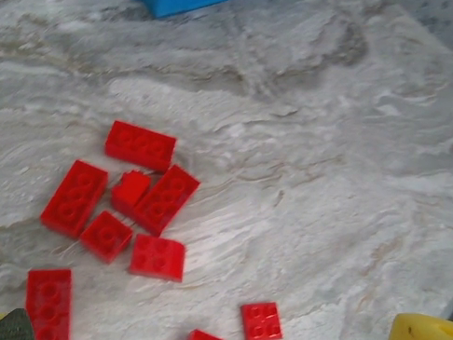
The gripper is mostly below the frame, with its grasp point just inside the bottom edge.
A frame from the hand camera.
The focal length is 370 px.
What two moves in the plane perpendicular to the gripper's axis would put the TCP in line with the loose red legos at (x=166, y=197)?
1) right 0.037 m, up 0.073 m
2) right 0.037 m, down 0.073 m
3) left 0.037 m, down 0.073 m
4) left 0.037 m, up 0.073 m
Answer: 3)
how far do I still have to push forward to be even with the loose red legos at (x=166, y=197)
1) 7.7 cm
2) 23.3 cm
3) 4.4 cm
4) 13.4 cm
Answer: 2)
